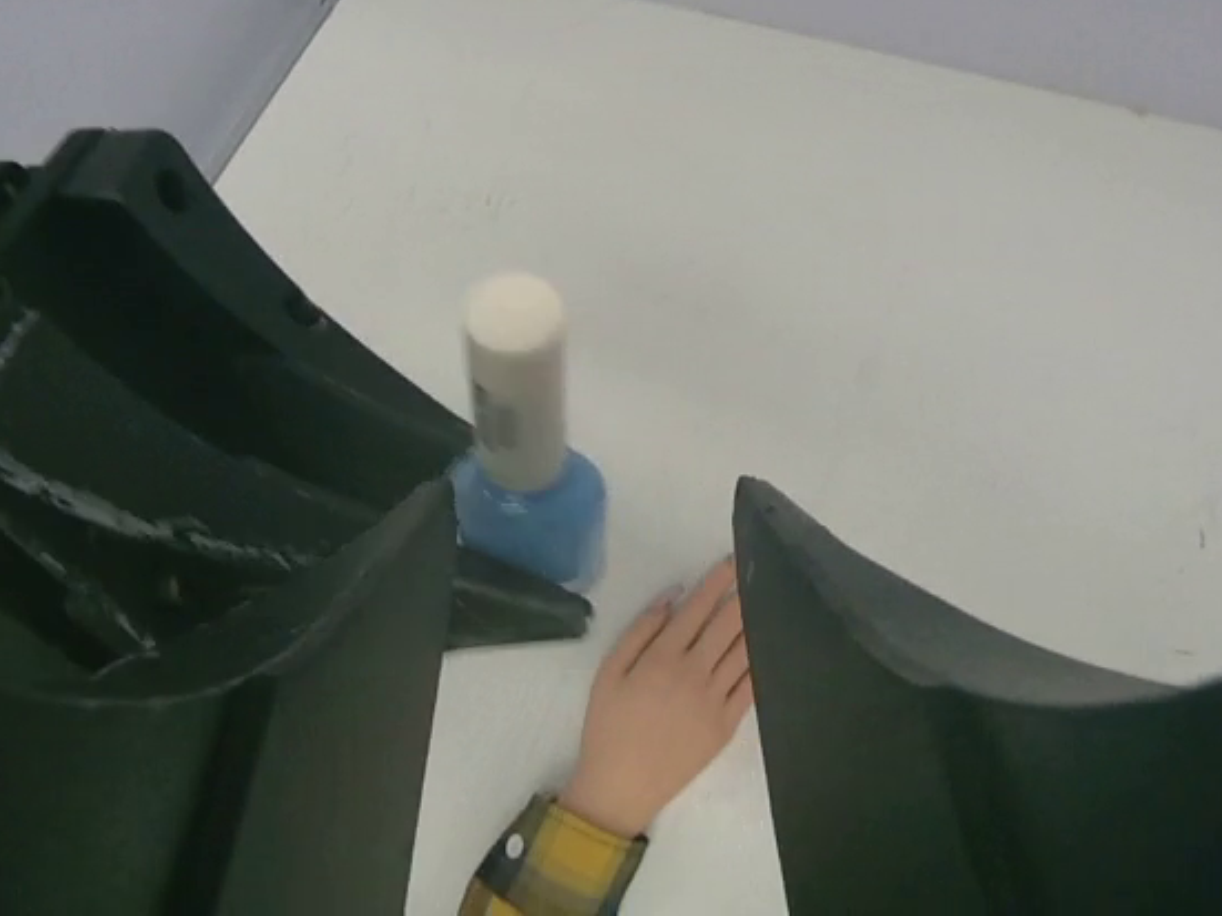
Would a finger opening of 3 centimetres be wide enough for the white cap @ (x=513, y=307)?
Yes.
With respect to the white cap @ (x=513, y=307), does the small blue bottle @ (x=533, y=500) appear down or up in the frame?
Down.
